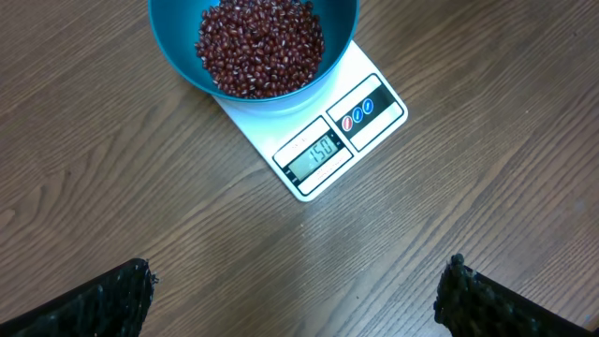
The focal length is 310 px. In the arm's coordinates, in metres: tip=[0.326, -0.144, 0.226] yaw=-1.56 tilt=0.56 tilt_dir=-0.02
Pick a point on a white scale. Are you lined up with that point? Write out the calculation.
White scale: at (313, 131)
Where the gripper would land: (294, 223)
Gap right in the picture ≈ 0.017 m
Gap up in the picture ≈ 0.096 m
Picture right, in the arm's axes = (cos(yaw), sin(yaw)) = (cos(-1.56), sin(-1.56)) = (0.011, -1.000)
Picture up, in the arm's axes = (-sin(yaw), cos(yaw)) = (1.000, 0.011)
Move = gap right × picture right + gap up × picture up = 0.017 × (0.011, -1.000) + 0.096 × (1.000, 0.011) = (0.096, -0.016) m
New position = tip + move = (0.326, -0.144) + (0.096, -0.016) = (0.422, -0.160) m
Distance to move = √(0.096² + (-0.016)²) = 0.097 m
Lined up (within 0.02 m)? 0.097 ≥ 0.02, so no
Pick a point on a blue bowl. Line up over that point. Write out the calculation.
Blue bowl: at (175, 14)
Where the gripper would land: (294, 223)
Gap right in the picture ≈ -0.106 m
Gap up in the picture ≈ 0.182 m
Picture right, in the arm's axes = (cos(yaw), sin(yaw)) = (cos(-1.56), sin(-1.56)) = (0.011, -1.000)
Picture up, in the arm's axes = (-sin(yaw), cos(yaw)) = (1.000, 0.011)
Move = gap right × picture right + gap up × picture up = -0.106 × (0.011, -1.000) + 0.182 × (1.000, 0.011) = (0.181, 0.108) m
New position = tip + move = (0.326, -0.144) + (0.181, 0.108) = (0.507, -0.036) m
Distance to move = √(0.181² + 0.108²) = 0.211 m
Lined up to begin with (within 0.02 m)? 0.211 ≥ 0.02, so no
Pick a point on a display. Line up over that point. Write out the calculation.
Display: at (321, 151)
Where the gripper would land: (294, 223)
Gap right in the picture ≈ 0.027 m
Gap up in the picture ≈ 0.076 m
Picture right, in the arm's axes = (cos(yaw), sin(yaw)) = (cos(-1.56), sin(-1.56)) = (0.011, -1.000)
Picture up, in the arm's axes = (-sin(yaw), cos(yaw)) = (1.000, 0.011)
Move = gap right × picture right + gap up × picture up = 0.027 × (0.011, -1.000) + 0.076 × (1.000, 0.011) = (0.076, -0.026) m
New position = tip + move = (0.326, -0.144) + (0.076, -0.026) = (0.402, -0.170) m
Distance to move = √(0.076² + (-0.026)²) = 0.080 m
Lined up to begin with (within 0.02 m)? 0.080 ≥ 0.02, so no
